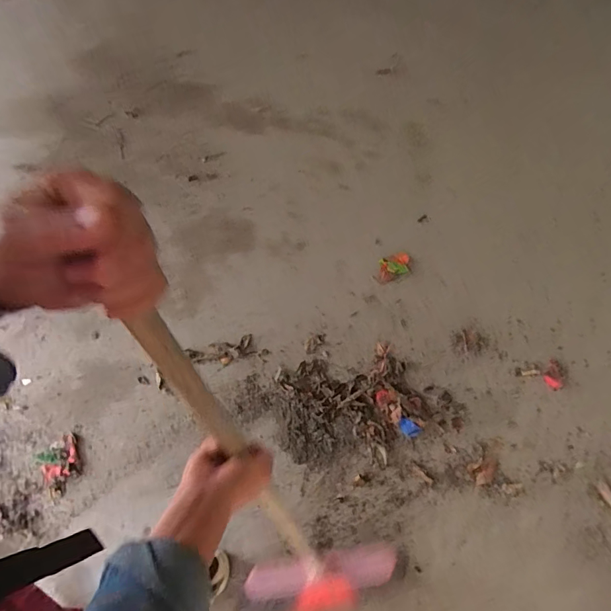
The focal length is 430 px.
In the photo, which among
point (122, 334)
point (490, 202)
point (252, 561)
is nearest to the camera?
point (252, 561)

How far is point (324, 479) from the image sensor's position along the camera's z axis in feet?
3.66

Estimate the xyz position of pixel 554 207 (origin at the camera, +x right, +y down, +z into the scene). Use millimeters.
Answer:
(846, -334, 1478)

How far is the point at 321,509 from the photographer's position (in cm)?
108.5

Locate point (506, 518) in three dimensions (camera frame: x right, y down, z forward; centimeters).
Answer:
(48.5, 51.5, 105.1)

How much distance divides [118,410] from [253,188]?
90.9 cm

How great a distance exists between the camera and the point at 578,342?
1.28 metres

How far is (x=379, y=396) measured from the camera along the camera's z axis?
1.20m

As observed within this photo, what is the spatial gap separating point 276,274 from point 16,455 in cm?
90.3

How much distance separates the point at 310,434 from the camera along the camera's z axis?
3.842 ft

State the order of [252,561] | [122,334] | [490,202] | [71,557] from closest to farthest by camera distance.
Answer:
[71,557]
[252,561]
[122,334]
[490,202]

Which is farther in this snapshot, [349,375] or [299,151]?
[299,151]

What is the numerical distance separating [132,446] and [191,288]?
0.49 meters

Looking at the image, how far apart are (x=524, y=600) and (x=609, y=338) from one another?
763 millimetres

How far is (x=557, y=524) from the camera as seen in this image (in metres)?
1.04

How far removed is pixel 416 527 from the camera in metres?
1.05

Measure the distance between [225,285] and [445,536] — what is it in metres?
0.94

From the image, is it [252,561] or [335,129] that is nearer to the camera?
[252,561]

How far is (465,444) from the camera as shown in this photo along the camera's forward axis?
45.02 inches

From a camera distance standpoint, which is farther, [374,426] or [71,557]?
[374,426]

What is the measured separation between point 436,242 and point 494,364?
481mm

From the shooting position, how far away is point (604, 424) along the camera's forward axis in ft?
3.82

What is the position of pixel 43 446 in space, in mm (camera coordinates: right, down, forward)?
(-715, 386, 1190)
